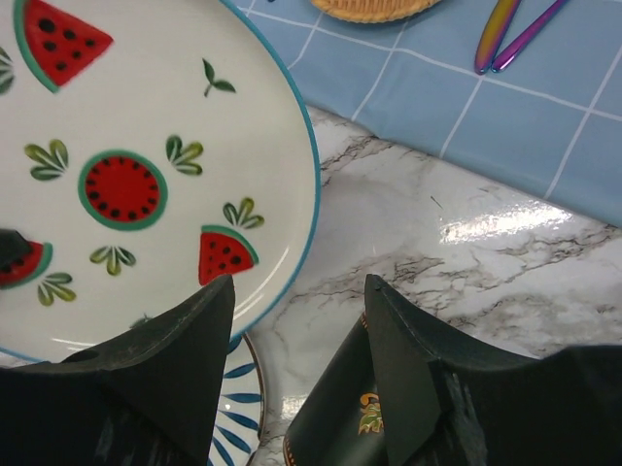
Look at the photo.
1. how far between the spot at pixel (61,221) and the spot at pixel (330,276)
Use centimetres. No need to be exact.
around 21 centimetres
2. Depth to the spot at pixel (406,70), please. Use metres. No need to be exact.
around 0.33 metres
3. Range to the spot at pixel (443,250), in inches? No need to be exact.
around 12 inches
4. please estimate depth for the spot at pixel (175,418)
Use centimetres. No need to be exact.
around 8 centimetres
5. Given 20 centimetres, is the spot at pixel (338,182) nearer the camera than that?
no
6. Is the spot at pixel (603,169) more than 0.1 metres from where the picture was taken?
yes
